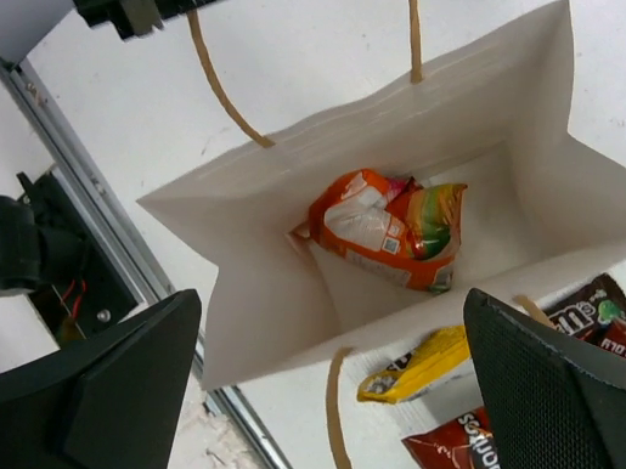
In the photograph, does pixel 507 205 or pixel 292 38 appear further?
pixel 292 38

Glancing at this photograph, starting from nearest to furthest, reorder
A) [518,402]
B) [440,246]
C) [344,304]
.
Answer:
1. [518,402]
2. [440,246]
3. [344,304]

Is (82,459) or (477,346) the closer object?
(82,459)

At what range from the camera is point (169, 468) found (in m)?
0.506

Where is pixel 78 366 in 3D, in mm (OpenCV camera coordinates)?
(-42, 23, 87)

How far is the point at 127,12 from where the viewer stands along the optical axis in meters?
0.109

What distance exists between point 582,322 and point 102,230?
49.8 centimetres

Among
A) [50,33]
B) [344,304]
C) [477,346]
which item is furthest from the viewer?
[50,33]

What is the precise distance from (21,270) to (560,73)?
17.85 inches

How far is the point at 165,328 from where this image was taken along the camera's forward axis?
120mm

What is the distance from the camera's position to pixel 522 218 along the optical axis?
1.385 ft

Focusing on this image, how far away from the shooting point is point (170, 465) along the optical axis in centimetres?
50.7

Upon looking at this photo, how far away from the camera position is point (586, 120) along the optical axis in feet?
1.379

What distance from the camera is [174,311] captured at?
126 millimetres

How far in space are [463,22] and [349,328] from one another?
31.8cm

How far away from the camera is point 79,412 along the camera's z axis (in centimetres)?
8.1

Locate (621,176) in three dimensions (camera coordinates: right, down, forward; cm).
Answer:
(12.2, -2.3, 18.1)

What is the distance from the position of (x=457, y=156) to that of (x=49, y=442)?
15.12 inches

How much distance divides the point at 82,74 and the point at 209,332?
0.488m

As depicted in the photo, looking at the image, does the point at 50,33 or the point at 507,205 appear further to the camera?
the point at 50,33

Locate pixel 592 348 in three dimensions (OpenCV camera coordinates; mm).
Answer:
(54, 22, 89)

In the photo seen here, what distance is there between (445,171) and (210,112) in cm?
26.2

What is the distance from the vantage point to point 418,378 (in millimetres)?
411
